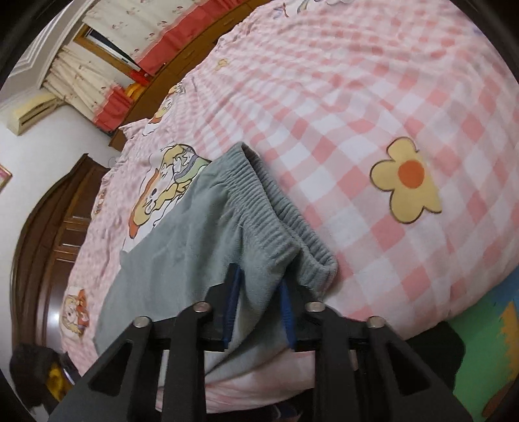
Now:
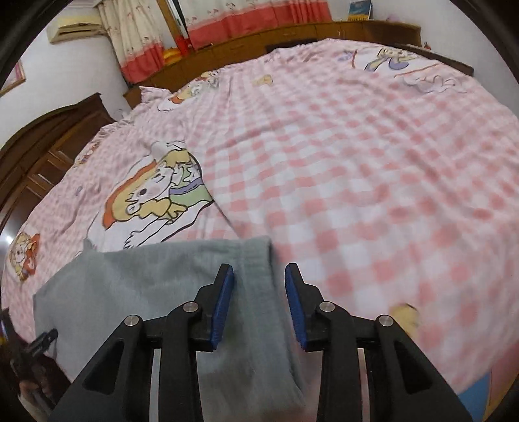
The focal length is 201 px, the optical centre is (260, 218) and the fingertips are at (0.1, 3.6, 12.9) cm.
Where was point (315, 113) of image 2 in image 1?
[267, 62]
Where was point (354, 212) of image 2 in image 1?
[317, 101]
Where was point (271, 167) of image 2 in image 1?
[243, 113]
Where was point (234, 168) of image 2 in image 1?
[219, 132]
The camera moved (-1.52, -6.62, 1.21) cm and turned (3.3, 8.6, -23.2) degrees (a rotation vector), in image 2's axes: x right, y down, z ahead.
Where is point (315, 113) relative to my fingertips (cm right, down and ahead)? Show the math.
Match in image 1: (267, 62)
Lens distortion: too large to triangulate
Depth by eye ≈ 27.1 cm
Right of the camera ≈ 8.6 cm
Down from the camera ≈ -16.1 cm
Offset = (right, down, depth) − fingertips = (8.6, -16.1, 27.1) − (0.1, 3.6, 12.9) = (8.5, -19.7, 14.2) cm
Between the fingers? no
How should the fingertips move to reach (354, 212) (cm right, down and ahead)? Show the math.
Match in image 1: (317, 101)
Lens distortion: too large to triangulate
Depth by eye ≈ 15.1 cm
Right of the camera ≈ 7.7 cm
Down from the camera ≈ -0.5 cm
Offset = (right, down, depth) − fingertips = (7.7, -0.5, 15.1) − (0.1, 3.6, 12.9) = (7.6, -4.1, 2.2) cm
Between the fingers? no
